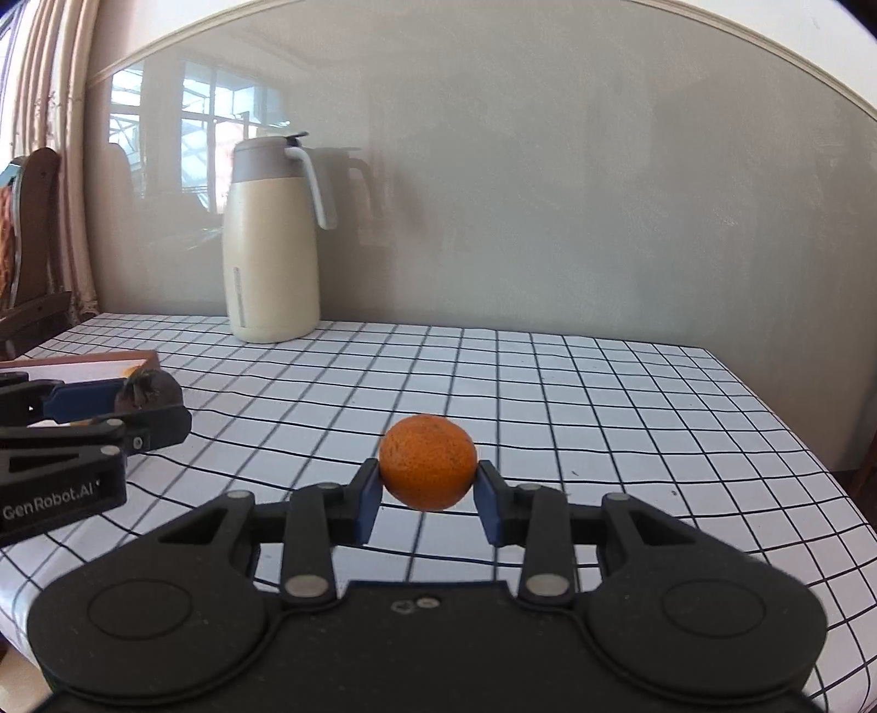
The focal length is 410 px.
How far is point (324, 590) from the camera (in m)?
0.055
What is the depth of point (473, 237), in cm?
56.3
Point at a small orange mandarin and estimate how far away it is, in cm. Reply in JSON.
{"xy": [427, 459], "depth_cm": 13.2}
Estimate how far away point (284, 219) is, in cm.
47.0
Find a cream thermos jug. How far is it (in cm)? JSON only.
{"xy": [278, 189], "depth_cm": 45.4}
